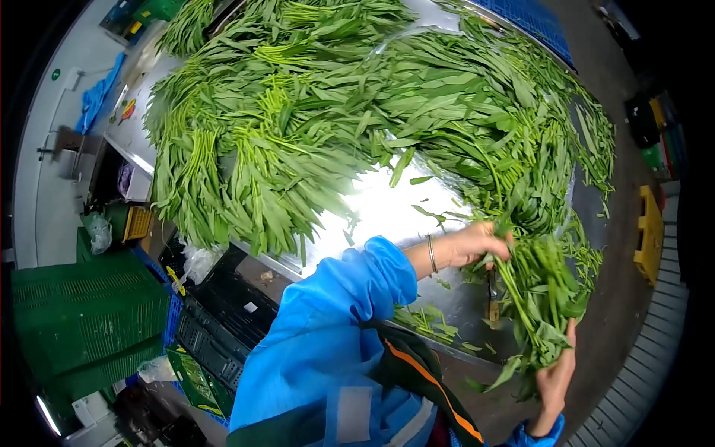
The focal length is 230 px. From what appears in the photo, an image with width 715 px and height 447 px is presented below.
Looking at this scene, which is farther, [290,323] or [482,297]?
[482,297]

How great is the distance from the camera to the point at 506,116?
0.998 feet

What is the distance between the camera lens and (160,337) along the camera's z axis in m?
1.628

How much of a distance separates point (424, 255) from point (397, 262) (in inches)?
2.85

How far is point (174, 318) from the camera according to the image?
1.497 meters

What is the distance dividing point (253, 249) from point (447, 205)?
45.4 cm

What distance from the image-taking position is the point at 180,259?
1480mm

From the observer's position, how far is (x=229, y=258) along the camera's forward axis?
1177mm

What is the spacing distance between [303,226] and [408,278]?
11.06 inches

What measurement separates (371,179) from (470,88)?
0.988 ft

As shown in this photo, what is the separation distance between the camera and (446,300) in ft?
1.608

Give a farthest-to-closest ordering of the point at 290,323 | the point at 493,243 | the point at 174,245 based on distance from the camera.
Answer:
1. the point at 174,245
2. the point at 493,243
3. the point at 290,323

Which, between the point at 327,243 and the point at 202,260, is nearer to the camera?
the point at 327,243

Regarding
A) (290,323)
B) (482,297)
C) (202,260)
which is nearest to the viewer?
(290,323)

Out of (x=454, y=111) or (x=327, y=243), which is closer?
(x=454, y=111)

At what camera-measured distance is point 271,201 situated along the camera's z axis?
459 mm

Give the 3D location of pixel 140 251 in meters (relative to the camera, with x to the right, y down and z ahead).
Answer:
(-2.338, 0.244, 1.838)

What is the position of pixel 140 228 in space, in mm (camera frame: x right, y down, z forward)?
(-2108, -21, 1668)

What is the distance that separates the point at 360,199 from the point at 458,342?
437 mm

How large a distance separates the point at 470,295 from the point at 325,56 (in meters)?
0.700

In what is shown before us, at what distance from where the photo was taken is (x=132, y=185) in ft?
4.134

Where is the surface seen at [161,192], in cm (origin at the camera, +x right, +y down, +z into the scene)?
(-57.8, -11.9, 54.5)

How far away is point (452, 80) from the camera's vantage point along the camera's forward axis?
14.07 inches
